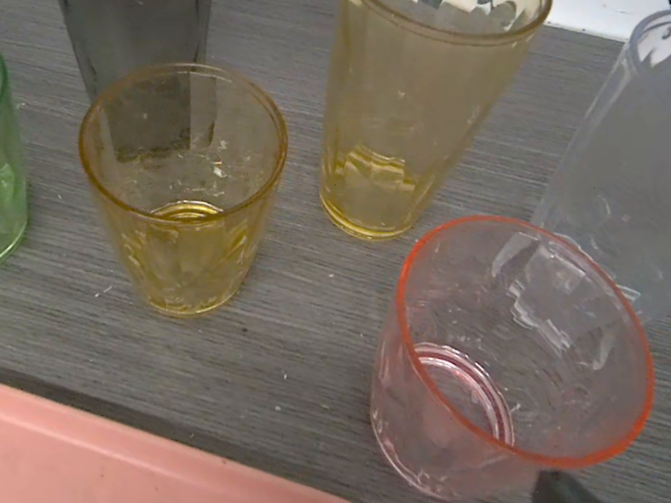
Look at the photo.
1. Say the depth of the point at <57, 284>. Use cm. Reply in plain English.
The point at <57, 284> lies at roughly 27.5 cm from the camera.
2. I want to know how far the point at <275, 153> is from the camera. Use cm. Reply in plain English.
The estimated depth of the point at <275, 153> from the camera is 23.4 cm.
3. what is distance of the point at <294, 29> to the camera
Use cm. Reply in plain English.
The point at <294, 29> appears at a camera distance of 41.6 cm.
4. Identify the one closer to the camera: the point at <444, 466> or the point at <96, 239>. Reply in plain English.
Between the point at <444, 466> and the point at <96, 239>, the one more in the foreground is the point at <444, 466>.
